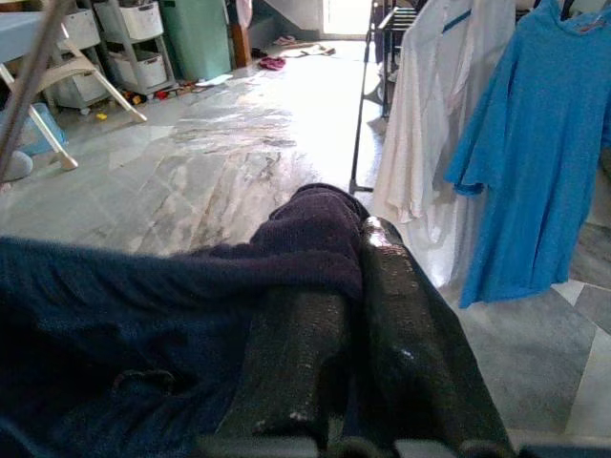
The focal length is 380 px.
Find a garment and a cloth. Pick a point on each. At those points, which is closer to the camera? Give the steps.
Garment: at (529, 147), depth: about 72.0 cm
Cloth: at (121, 345), depth: about 11.1 cm
Depths: 11.1 < 72.0
Closer to the camera: cloth
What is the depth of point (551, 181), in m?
0.789
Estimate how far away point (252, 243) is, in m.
0.080
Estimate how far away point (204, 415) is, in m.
0.087
